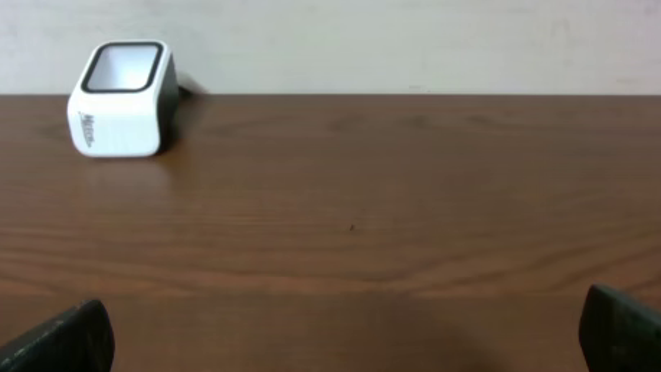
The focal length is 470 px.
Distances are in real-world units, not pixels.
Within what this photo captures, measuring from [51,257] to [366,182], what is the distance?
10.33 inches

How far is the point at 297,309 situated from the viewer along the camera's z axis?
31.1 cm

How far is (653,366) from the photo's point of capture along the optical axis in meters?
0.07

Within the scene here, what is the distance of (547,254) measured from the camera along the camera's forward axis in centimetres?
35.3

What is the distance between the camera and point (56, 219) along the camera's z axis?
1.292 feet

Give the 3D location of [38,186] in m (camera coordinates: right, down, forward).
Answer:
(-0.271, 0.000, 0.434)

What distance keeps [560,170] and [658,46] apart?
0.25 metres

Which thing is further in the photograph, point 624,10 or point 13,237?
point 624,10

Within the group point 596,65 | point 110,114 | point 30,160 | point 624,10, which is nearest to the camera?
point 110,114

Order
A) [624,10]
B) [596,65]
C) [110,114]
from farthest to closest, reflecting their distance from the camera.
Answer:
[596,65]
[624,10]
[110,114]

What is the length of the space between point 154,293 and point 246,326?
0.07m

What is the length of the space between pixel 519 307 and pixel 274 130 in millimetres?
313

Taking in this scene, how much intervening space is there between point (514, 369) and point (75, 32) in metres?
0.58

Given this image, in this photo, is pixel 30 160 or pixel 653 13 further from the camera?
pixel 653 13

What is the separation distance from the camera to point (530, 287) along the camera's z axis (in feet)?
1.07

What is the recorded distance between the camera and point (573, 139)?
496 mm

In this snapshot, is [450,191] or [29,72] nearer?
[450,191]

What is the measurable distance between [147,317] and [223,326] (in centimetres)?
5.2

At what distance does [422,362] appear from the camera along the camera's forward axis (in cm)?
27.8

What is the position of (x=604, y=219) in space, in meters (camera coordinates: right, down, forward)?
(0.228, 0.028, 0.386)

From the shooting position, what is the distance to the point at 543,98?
581mm

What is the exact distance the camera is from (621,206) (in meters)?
0.40

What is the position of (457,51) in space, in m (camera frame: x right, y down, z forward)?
(0.153, -0.163, 0.556)
